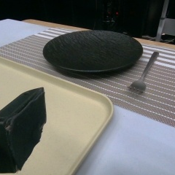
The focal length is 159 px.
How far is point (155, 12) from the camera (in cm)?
170.5
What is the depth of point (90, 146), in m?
0.163
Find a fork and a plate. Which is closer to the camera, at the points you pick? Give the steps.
Fork: pixel (144, 73), depth ≈ 29.3 cm
Plate: pixel (93, 51), depth ≈ 35.2 cm
Comparison: 29.3 < 35.2
Answer: fork
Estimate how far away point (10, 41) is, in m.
0.427
